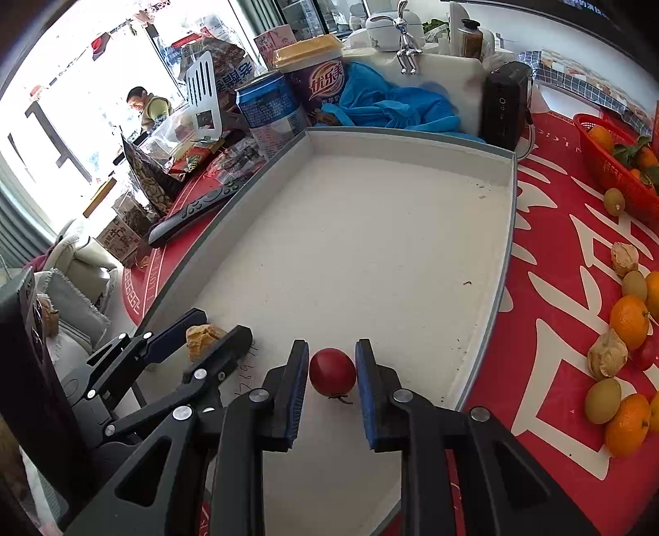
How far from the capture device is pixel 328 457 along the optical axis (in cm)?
11.0

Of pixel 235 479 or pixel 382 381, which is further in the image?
pixel 382 381

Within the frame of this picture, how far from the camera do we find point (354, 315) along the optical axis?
0.149m

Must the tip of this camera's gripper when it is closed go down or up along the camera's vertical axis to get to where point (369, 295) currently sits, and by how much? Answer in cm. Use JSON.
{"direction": "up", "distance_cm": 2.8}

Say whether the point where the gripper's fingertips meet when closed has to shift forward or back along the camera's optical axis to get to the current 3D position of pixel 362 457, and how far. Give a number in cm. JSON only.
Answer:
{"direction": "back", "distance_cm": 2.4}

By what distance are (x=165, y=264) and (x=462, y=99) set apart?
0.361m

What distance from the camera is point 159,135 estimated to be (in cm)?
35.5

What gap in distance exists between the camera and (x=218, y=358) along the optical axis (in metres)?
0.124

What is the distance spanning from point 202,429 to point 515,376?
0.479ft

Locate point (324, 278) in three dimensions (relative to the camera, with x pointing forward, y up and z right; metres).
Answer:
(0.169, 0.003, -0.005)

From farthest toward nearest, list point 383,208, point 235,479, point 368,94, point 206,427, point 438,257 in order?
point 368,94
point 383,208
point 438,257
point 206,427
point 235,479

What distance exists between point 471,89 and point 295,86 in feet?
0.596

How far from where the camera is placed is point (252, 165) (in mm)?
291

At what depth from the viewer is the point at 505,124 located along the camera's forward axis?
0.160 metres

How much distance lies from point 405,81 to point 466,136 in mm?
89

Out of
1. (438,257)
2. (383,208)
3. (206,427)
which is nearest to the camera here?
(206,427)

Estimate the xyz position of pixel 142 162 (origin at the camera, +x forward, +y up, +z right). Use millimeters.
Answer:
(294, 194, -308)

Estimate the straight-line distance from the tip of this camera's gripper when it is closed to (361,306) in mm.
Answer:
35

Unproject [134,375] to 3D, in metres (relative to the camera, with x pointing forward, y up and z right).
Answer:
(0.123, -0.062, -0.131)

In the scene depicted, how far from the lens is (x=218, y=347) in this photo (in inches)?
4.96

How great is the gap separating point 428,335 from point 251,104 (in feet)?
0.844

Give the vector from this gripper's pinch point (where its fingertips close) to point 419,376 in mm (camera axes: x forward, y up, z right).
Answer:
(-9, -12, 44)

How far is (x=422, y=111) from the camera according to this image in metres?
0.198

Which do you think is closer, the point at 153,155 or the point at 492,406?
the point at 492,406

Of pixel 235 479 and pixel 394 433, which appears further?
pixel 394 433

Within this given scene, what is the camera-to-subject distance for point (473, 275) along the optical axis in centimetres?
13.9
